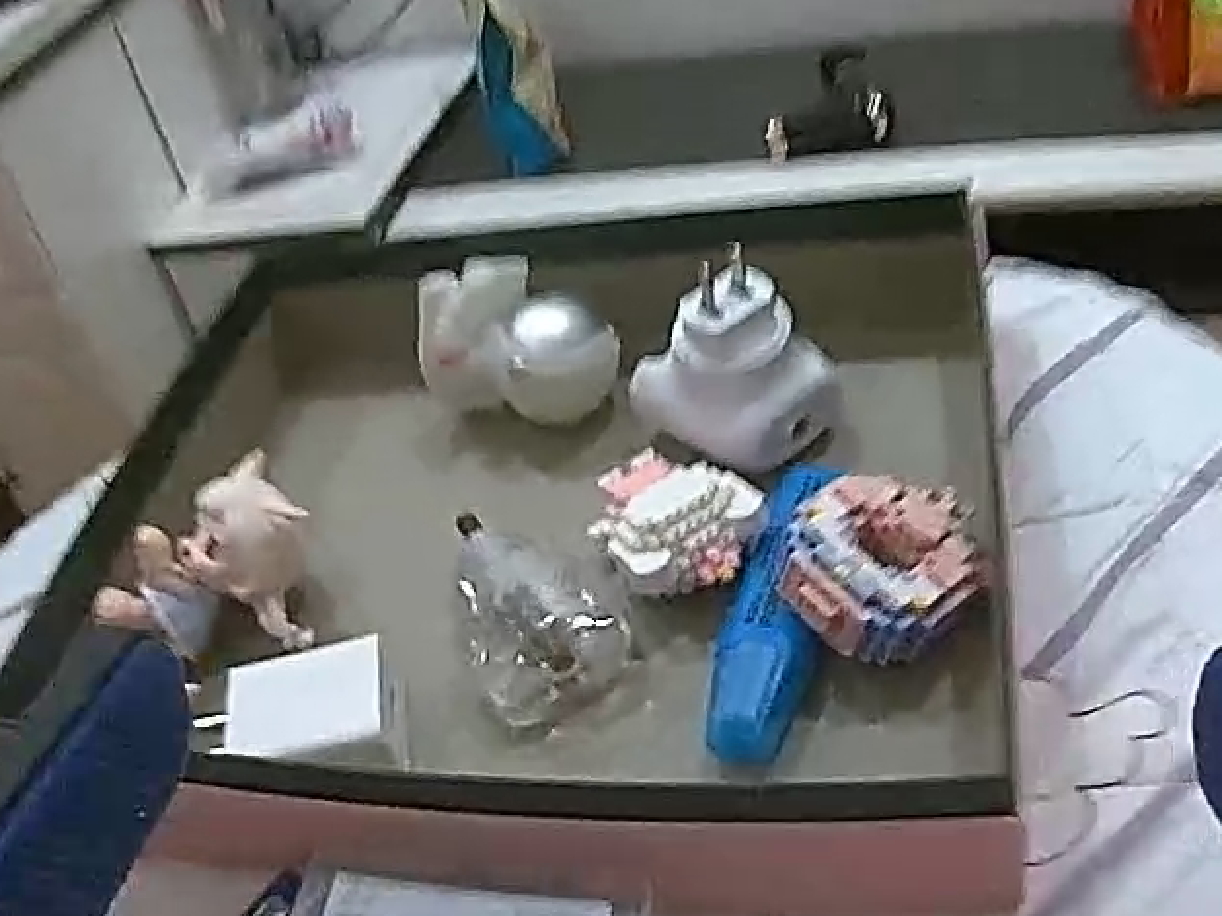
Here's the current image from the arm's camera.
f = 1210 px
Question: Panning which way, right or left, would bring the doll through the centre of the view before it exits?
[a] left
[b] right
Answer: a

Question: After trading the spots of the doll and the plug adapter, which way would the doll have moved in the picture, left or right?
[a] right
[b] left
Answer: a

Question: If a scanner read this picture from top to bottom, which of the plug adapter or the doll would get scanned first?
[a] the plug adapter
[b] the doll
Answer: a

